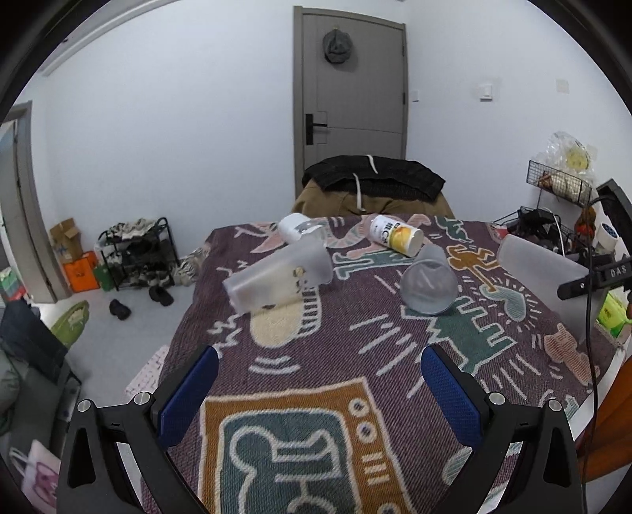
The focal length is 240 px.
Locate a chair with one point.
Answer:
(371, 198)

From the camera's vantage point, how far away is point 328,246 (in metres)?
0.532

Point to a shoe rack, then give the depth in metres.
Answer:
(138, 253), 1.470 metres

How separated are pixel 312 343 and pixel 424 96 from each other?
1.816 metres

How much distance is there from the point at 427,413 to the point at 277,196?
1.736 meters

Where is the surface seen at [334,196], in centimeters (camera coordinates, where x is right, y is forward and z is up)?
(5.3, 76.5, 25.3)

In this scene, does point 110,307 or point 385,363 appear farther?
point 110,307

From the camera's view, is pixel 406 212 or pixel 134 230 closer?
pixel 406 212

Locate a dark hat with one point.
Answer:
[338,46]

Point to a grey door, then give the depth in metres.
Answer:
[352,95], 1.400 metres

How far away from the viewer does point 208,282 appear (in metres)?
0.365

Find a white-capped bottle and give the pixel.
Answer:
(302,232)

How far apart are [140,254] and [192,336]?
170.2 centimetres

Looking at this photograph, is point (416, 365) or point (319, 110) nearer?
point (416, 365)

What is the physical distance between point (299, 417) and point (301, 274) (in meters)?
0.196

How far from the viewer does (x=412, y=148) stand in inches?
63.07

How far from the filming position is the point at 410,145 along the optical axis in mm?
1608

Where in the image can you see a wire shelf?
(561, 182)

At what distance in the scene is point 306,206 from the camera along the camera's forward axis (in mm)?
761

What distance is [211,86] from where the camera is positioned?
117.2cm

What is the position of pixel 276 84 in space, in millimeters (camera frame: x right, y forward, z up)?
(-286, 1273, 1299)

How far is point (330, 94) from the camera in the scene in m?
1.374

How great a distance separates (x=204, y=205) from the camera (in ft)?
5.343
